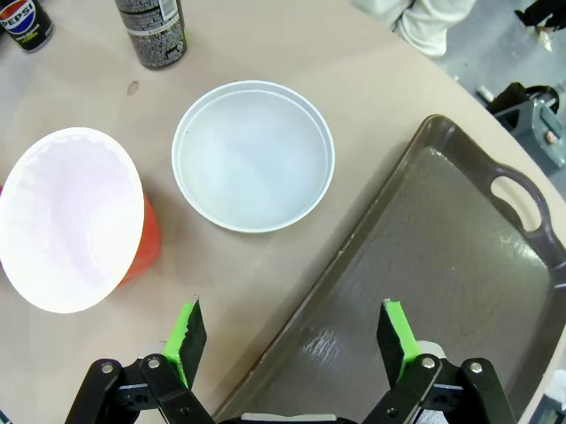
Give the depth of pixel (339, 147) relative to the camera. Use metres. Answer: 0.275 metres
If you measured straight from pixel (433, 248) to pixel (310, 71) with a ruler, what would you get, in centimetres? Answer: 20.2 centimetres
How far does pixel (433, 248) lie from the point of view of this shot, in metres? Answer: 0.268 metres
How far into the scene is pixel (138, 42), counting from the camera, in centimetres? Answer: 22.1 centimetres
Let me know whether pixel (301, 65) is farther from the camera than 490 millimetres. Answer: no
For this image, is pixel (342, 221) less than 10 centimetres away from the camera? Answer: no
